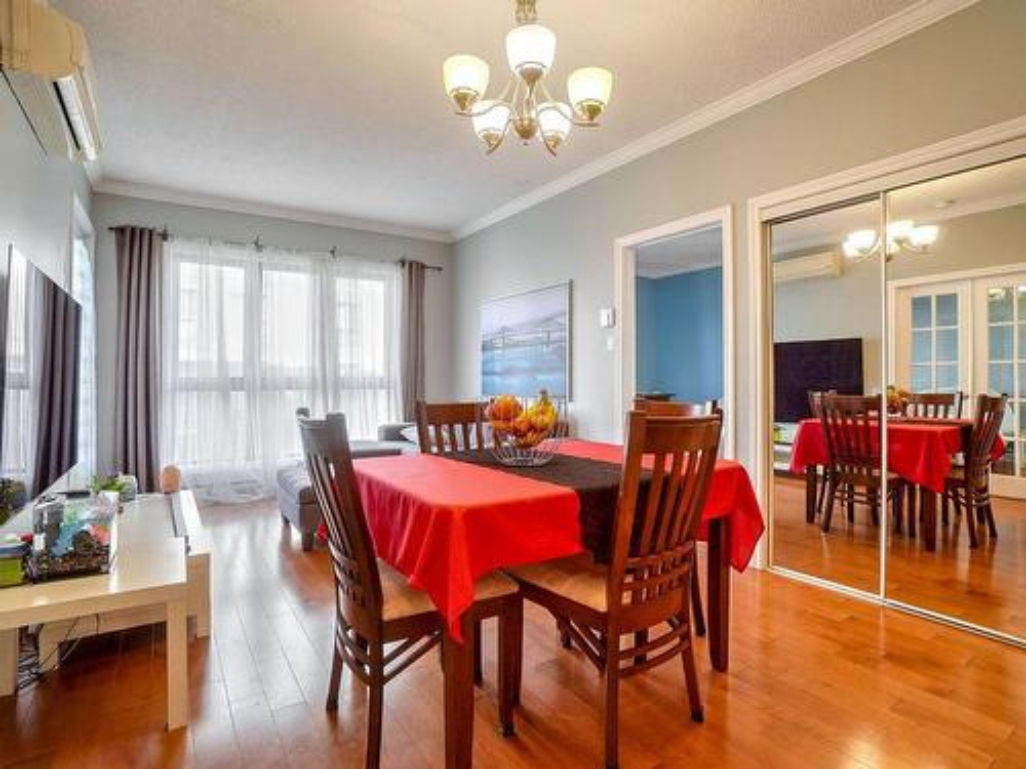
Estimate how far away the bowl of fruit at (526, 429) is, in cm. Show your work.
Endpoints: (516, 396), (516, 467)
Actual size ≈ 24.9 cm
Size in the image = 467 - 396 = 71 px
Focal length ≈ 560 px
Distance = focal length · actual size / size in the image = 560 · 24.9 / 71 = 196.4 cm
